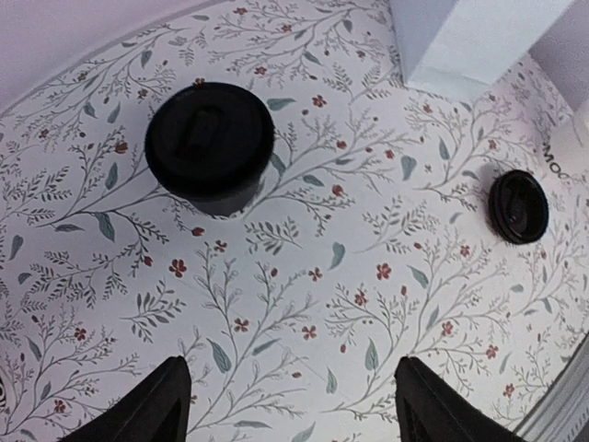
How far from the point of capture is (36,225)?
0.271m

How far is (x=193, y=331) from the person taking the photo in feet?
0.869

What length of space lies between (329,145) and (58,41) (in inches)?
15.62

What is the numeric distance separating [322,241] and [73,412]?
31.9 cm

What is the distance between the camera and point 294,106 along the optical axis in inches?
13.32

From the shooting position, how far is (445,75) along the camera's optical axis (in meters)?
0.328

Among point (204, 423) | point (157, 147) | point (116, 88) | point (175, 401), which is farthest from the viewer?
point (116, 88)

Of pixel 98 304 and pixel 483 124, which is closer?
pixel 98 304

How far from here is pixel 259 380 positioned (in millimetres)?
258

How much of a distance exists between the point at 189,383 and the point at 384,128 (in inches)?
12.89

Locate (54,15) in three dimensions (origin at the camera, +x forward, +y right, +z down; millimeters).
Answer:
(264, -304, -258)

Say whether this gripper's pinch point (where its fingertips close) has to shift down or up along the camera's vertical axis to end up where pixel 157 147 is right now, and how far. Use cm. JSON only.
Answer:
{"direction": "up", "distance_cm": 9.5}

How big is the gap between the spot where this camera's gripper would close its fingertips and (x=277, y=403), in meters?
0.200

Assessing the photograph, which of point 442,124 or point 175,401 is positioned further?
point 442,124

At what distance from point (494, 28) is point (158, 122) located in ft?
1.100

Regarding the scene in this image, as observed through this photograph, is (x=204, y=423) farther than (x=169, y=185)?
Yes

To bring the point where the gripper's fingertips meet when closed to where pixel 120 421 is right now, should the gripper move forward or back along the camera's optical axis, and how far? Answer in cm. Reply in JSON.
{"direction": "back", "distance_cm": 3.9}

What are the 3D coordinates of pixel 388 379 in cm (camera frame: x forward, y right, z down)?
(26.8, 9.4, 15.9)

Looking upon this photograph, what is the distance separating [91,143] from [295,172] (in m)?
0.238

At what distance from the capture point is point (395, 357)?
0.902 feet

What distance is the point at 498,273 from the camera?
309mm

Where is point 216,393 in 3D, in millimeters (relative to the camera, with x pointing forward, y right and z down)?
(251, -69, 162)

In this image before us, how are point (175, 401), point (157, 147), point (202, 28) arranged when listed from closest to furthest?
1. point (175, 401)
2. point (157, 147)
3. point (202, 28)

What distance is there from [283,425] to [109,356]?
17.8cm

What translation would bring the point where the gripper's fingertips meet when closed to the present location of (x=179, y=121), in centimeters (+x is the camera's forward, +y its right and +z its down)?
(9.3, -7.2, -11.3)

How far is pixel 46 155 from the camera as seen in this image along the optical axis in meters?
0.294

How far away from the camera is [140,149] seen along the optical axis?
0.307 m
